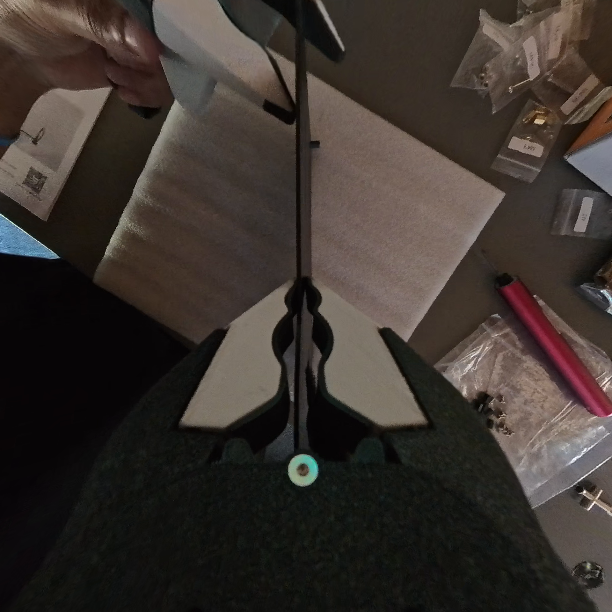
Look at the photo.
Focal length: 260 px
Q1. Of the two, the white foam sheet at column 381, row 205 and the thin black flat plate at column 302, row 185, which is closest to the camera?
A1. The thin black flat plate.

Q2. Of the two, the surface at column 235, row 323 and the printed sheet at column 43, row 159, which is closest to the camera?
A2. The surface at column 235, row 323.

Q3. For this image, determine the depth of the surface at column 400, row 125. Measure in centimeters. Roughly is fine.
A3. 24 cm.

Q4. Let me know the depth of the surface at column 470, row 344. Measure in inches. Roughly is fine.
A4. 10 in.

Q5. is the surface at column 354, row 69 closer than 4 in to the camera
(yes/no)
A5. No.

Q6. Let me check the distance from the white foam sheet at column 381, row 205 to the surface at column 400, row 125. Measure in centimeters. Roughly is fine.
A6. 7 cm.

